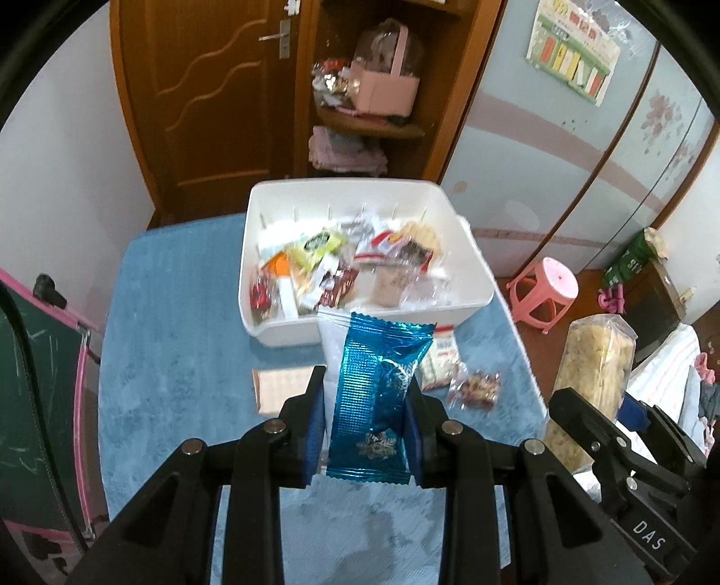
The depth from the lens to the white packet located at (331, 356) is 10.4 cm.
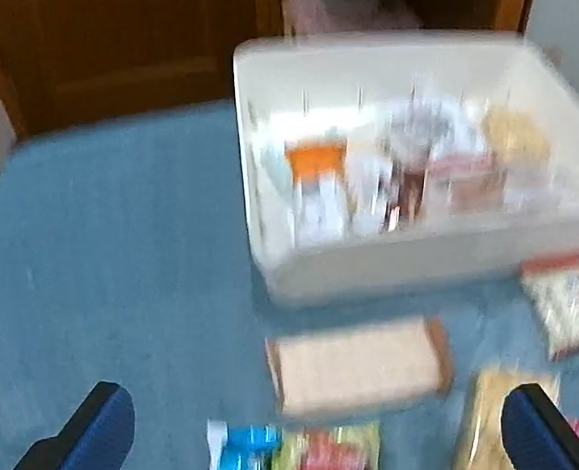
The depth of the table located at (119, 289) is 39.1 cm.
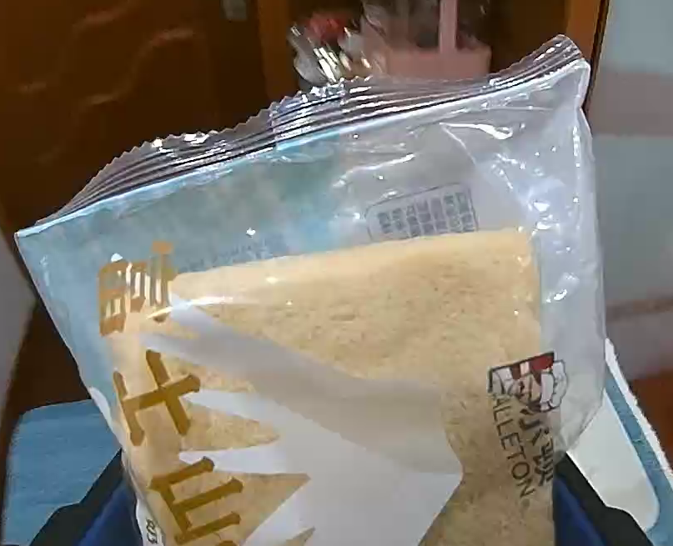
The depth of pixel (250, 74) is 118.9 cm.
